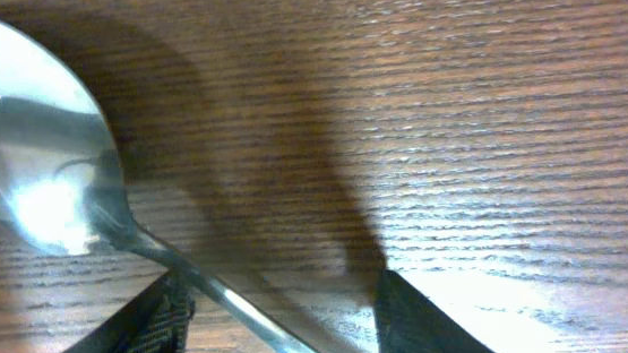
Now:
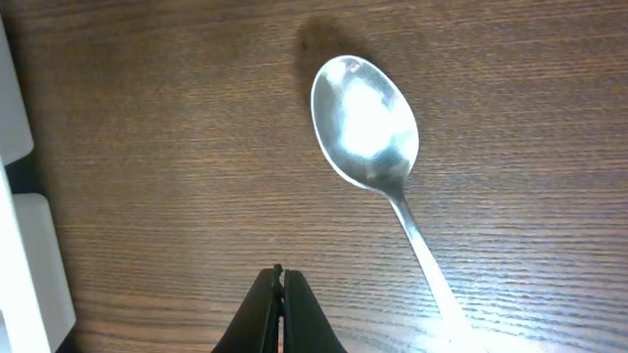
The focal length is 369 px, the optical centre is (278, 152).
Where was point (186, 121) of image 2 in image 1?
out of view
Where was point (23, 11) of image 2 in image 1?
out of view
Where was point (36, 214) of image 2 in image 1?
out of view
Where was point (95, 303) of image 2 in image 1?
out of view
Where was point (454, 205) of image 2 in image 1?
[490, 40]
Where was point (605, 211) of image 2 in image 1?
out of view
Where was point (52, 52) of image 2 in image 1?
out of view
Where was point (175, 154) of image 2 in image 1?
out of view
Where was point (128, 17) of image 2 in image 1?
out of view
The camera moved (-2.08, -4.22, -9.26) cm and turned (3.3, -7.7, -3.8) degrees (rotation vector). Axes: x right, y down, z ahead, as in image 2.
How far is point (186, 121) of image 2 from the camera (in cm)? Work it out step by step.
Same point in image 1: out of view, so can't triangulate
Depth: about 18.6 cm
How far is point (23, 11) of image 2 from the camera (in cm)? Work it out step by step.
Same point in image 1: out of view, so can't triangulate
Depth: about 19.2 cm
